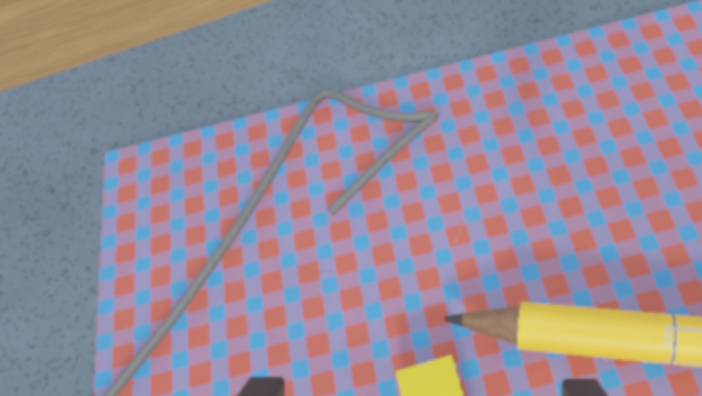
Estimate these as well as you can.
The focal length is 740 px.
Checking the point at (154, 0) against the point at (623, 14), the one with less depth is the point at (623, 14).
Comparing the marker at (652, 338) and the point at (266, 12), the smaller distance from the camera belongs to the marker at (652, 338).
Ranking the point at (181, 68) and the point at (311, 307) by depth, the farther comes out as the point at (181, 68).
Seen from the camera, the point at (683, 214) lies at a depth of 9.5 inches.
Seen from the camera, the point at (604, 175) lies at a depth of 10.1 inches.
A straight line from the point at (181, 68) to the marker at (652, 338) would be 8.9 inches long.
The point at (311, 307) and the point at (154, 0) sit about 47.9 inches from each other.
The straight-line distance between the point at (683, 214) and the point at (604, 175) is 1.2 inches.
